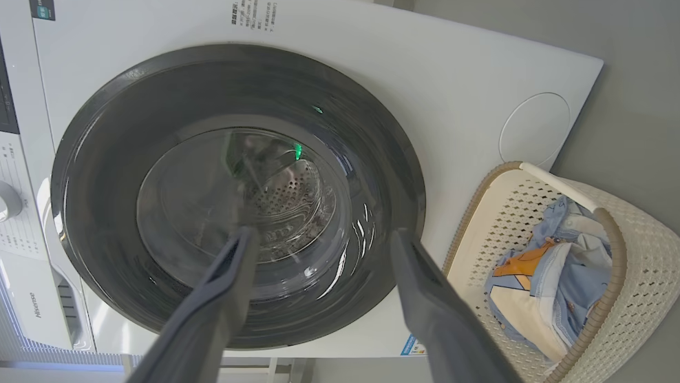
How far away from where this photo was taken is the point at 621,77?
44.7 cm

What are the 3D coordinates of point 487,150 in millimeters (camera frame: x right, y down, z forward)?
(196, -55, 474)

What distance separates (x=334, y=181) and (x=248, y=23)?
22.3 cm

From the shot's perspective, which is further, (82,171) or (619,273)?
(82,171)

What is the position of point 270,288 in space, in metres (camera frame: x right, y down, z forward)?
(-0.111, 0.154, 0.542)

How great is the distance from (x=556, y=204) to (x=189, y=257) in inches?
20.62

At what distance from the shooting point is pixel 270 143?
0.452 metres

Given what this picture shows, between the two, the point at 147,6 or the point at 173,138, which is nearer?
the point at 147,6

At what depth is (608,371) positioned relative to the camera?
0.382m

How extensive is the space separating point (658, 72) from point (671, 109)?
4.9cm

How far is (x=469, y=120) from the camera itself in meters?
0.445

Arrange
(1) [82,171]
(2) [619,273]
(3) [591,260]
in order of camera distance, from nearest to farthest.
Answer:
(2) [619,273] < (1) [82,171] < (3) [591,260]

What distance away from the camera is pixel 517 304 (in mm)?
459

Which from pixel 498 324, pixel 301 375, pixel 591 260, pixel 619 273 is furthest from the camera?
pixel 301 375

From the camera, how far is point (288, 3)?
0.337 metres

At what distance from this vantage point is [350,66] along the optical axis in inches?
15.04

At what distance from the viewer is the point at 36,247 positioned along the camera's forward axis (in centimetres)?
41.4

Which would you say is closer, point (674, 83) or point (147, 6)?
point (147, 6)

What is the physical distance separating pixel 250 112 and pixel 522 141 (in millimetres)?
360

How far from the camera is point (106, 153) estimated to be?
0.360 metres

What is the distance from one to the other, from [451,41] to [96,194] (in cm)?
44.7

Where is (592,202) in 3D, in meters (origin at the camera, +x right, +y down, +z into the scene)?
(0.235, 0.010, 0.336)

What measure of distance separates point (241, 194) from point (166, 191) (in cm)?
10.0
